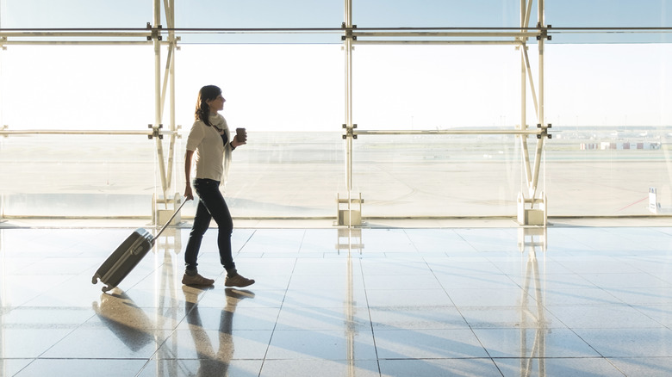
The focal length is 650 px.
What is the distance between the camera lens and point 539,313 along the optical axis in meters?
4.12

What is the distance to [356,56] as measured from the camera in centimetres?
845

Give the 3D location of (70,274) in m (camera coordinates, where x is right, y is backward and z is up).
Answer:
(-2.22, -5.41, -0.71)

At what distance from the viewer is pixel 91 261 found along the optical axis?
5.97m

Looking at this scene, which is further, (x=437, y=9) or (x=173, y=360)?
(x=437, y=9)

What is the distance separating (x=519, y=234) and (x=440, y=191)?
3.45m

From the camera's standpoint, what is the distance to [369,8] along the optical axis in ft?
26.7

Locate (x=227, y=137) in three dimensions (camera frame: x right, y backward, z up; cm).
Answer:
(-87, -516, 41)

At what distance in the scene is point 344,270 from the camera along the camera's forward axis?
5559mm

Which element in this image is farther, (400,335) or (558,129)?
(558,129)

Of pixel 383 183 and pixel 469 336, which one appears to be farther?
pixel 383 183

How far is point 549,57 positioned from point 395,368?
6.85 m

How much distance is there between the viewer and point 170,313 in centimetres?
418

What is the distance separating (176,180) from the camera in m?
8.85

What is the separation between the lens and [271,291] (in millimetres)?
4816

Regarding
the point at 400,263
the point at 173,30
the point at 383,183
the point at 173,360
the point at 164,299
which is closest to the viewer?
the point at 173,360

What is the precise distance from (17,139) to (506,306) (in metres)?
7.78

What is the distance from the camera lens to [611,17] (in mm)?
8398

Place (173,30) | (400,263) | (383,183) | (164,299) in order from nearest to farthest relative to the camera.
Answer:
(164,299) → (400,263) → (173,30) → (383,183)

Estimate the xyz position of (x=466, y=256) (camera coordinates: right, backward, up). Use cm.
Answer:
(126, -626, -65)

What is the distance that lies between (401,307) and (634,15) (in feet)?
20.5

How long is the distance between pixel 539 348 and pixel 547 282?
1718mm

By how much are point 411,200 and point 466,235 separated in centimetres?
278
